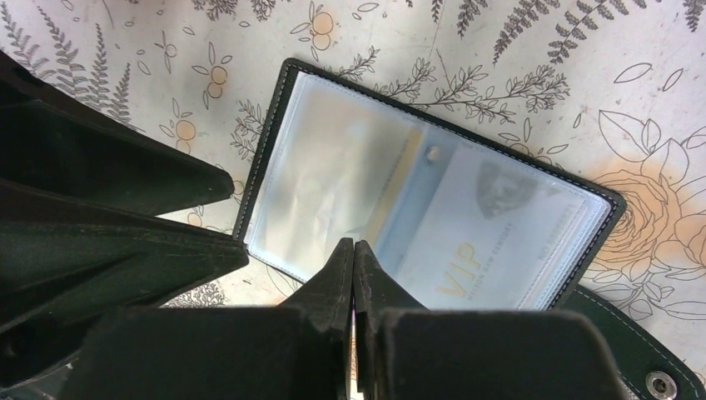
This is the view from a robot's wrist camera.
Prompt: ok so point x=22, y=26 and point x=489, y=73, which one is further away from the camera in this shot
Response: Point x=22, y=26 lies farther out.

Prompt: Kindly provide the distance between point x=403, y=22 and point x=140, y=251.
Response: Around 0.135 meters, point to point.

Prompt: What is the distance between the camera and point x=489, y=124?
Response: Close to 0.154 meters.

Prompt: Let me know whether point x=403, y=22 is farther from the camera than 0.071 meters.
Response: yes

Prompt: Am I right that point x=140, y=251 is closer to the camera than point x=85, y=27, or not?
Response: yes

Prompt: So how far away from us is point x=274, y=57 in this picture?
Response: It's 0.174 meters away.

Prompt: What is the true 3D distance from point x=489, y=124 to point x=274, y=57?
Response: Approximately 0.106 meters.

